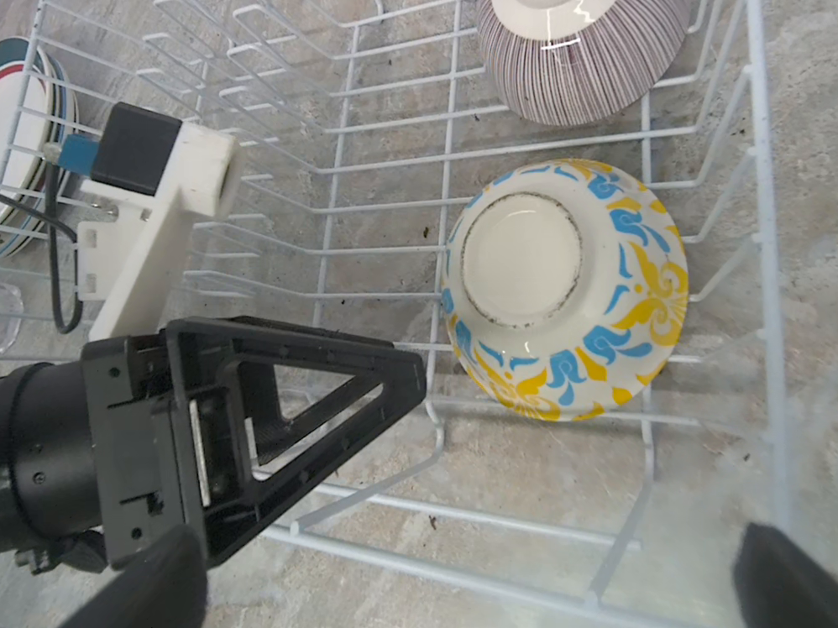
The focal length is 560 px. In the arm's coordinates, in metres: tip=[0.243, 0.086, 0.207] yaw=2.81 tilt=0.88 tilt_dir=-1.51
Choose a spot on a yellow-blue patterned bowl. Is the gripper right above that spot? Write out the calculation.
Yellow-blue patterned bowl: pixel (568, 264)
Spot straight below the gripper: (640, 479)
Offset right in the picture ≈ -0.004 m
Offset up in the picture ≈ 0.072 m
Picture right, in the arm's axes = (cos(yaw), sin(yaw)) = (cos(2.81), sin(2.81)) = (-0.946, 0.326)
Picture up, in the arm's axes = (-sin(yaw), cos(yaw)) = (-0.326, -0.946)
Move = offset right · picture right + offset up · picture up = -0.004 · (-0.946, 0.326) + 0.072 · (-0.326, -0.946) = (-0.020, -0.069) m
New position = tip + move = (0.243, 0.086) + (-0.020, -0.069) = (0.223, 0.017) m
Distance to move = √((-0.020)² + (-0.069)²) = 0.072 m
Lined up (within 0.02 m)? 0.072 ≥ 0.02, so no
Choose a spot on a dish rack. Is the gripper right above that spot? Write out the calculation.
Dish rack: pixel (299, 40)
Spot straight below the gripper: (640, 479)
Offset right in the picture ≈ -0.233 m
Offset up in the picture ≈ 0.295 m
Picture right, in the arm's axes = (cos(yaw), sin(yaw)) = (cos(2.81), sin(2.81)) = (-0.946, 0.326)
Picture up, in the arm's axes = (-sin(yaw), cos(yaw)) = (-0.326, -0.946)
Move = offset right · picture right + offset up · picture up = -0.233 · (-0.946, 0.326) + 0.295 · (-0.326, -0.946) = (0.124, -0.355) m
New position = tip + move = (0.243, 0.086) + (0.124, -0.355) = (0.367, -0.269) m
Distance to move = √(0.124² + (-0.355)²) = 0.376 m
Lined up (within 0.02 m)? 0.376 ≥ 0.02, so no
